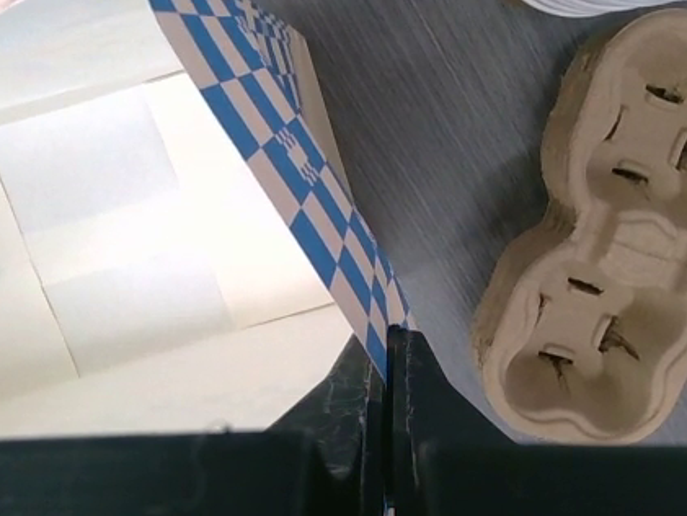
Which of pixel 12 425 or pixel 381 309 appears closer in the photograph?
pixel 381 309

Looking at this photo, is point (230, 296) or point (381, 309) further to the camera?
point (230, 296)

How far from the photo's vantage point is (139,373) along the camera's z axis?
1.196ft

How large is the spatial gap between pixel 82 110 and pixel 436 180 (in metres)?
0.191

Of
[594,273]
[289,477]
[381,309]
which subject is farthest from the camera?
[594,273]

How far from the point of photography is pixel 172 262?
35.6 cm

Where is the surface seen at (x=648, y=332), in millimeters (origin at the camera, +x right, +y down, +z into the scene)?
(162, 39, 324)

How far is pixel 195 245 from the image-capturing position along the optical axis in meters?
0.354

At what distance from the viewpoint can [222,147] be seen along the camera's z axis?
339mm

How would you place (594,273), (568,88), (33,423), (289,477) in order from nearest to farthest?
1. (289,477)
2. (568,88)
3. (594,273)
4. (33,423)

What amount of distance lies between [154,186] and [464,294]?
0.189 metres

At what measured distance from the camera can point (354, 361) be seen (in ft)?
0.380

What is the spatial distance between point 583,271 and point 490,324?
0.060 m

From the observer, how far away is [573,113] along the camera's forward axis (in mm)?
289

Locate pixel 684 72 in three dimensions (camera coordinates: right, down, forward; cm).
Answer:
(16.4, -9.0, 29.3)

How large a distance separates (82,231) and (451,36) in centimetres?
22.5

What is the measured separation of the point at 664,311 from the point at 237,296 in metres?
0.228

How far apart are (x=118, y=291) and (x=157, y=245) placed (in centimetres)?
3.4

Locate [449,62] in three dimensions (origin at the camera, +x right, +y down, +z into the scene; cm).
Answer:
(6.0, -10.9, 35.5)

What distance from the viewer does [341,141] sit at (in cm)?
36.8

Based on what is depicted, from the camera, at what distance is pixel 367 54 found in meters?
0.355

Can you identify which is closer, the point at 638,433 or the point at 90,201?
the point at 638,433

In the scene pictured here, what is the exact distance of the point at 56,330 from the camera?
36.5cm
